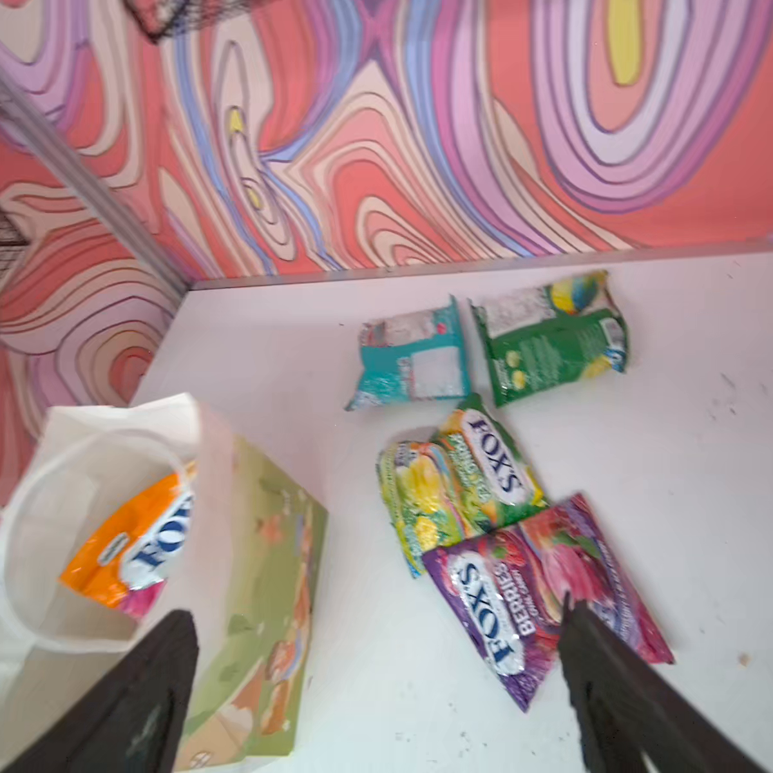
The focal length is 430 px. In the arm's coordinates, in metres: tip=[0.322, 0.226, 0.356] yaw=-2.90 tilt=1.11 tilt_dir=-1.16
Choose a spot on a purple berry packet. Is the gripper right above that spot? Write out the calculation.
Purple berry packet: pixel (505, 578)
Spot straight below the gripper: (508, 694)
Offset right in the image ≈ 0.012 m
Offset up in the image ≈ 0.076 m
Image right, in the arm's axes = (cos(yaw), sin(yaw)) = (cos(-2.90), sin(-2.90)) = (-0.971, -0.239)
Image up, in the arm's axes = (-sin(yaw), cos(yaw)) = (0.239, -0.971)
Move = offset right × image right + offset up × image up = 0.012 × (-0.971, -0.239) + 0.076 × (0.239, -0.971) = (0.007, -0.077) m
Target = tip + move = (0.322, 0.226) + (0.007, -0.077) = (0.329, 0.149) m
Length of the move = √(0.007² + (-0.077)²) = 0.077 m
Lined up (within 0.02 m)? 0.077 ≥ 0.02, so no
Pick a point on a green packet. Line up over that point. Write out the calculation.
Green packet: pixel (552, 328)
Spot straight below the gripper: (508, 694)
Offset right in the image ≈ 0.101 m
Offset up in the image ≈ 0.310 m
Image right, in the arm's axes = (cos(yaw), sin(yaw)) = (cos(-2.90), sin(-2.90)) = (-0.971, -0.239)
Image up, in the arm's axes = (-sin(yaw), cos(yaw)) = (0.239, -0.971)
Move = offset right × image right + offset up × image up = 0.101 × (-0.971, -0.239) + 0.310 × (0.239, -0.971) = (-0.024, -0.325) m
Target = tip + move = (0.322, 0.226) + (-0.024, -0.325) = (0.298, -0.099) m
Length of the move = √((-0.024)² + (-0.325)²) = 0.326 m
Lined up before moving (within 0.02 m)? 0.326 ≥ 0.02, so no
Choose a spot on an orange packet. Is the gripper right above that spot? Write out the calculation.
Orange packet: pixel (118, 567)
Spot straight below the gripper: (508, 694)
Offset right in the image ≈ -0.235 m
Offset up in the image ≈ 0.063 m
Image right, in the arm's axes = (cos(yaw), sin(yaw)) = (cos(-2.90), sin(-2.90)) = (-0.971, -0.239)
Image up, in the arm's axes = (-sin(yaw), cos(yaw)) = (0.239, -0.971)
Move = offset right × image right + offset up × image up = -0.235 × (-0.971, -0.239) + 0.063 × (0.239, -0.971) = (0.243, -0.005) m
Target = tip + move = (0.322, 0.226) + (0.243, -0.005) = (0.565, 0.221) m
Length of the move = √(0.243² + (-0.005)²) = 0.243 m
Lined up (within 0.02 m)? 0.243 ≥ 0.02, so no
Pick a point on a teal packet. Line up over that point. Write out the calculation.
Teal packet: pixel (415, 366)
Spot straight below the gripper: (508, 694)
Offset right in the image ≈ -0.055 m
Offset up in the image ≈ 0.303 m
Image right, in the arm's axes = (cos(yaw), sin(yaw)) = (cos(-2.90), sin(-2.90)) = (-0.971, -0.239)
Image up, in the arm's axes = (-sin(yaw), cos(yaw)) = (0.239, -0.971)
Move = offset right × image right + offset up × image up = -0.055 × (-0.971, -0.239) + 0.303 × (0.239, -0.971) = (0.126, -0.281) m
Target = tip + move = (0.322, 0.226) + (0.126, -0.281) = (0.448, -0.055) m
Length of the move = √(0.126² + (-0.281)²) = 0.308 m
Lined up before moving (within 0.02 m)? 0.308 ≥ 0.02, so no
